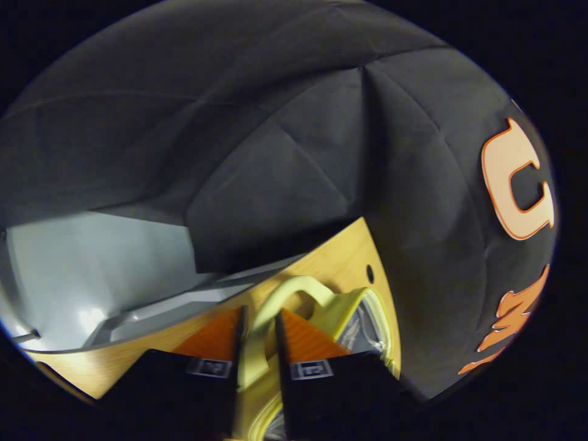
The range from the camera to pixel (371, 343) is 9.8 inches.
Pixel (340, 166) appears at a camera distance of 19.7 inches.
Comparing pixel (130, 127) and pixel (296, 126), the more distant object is pixel (296, 126).
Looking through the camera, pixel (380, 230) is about 20.2 inches away.
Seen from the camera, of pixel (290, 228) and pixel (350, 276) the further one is pixel (290, 228).
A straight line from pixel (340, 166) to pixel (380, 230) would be 8.9 inches long.
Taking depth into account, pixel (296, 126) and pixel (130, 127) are 16.7 inches apart.
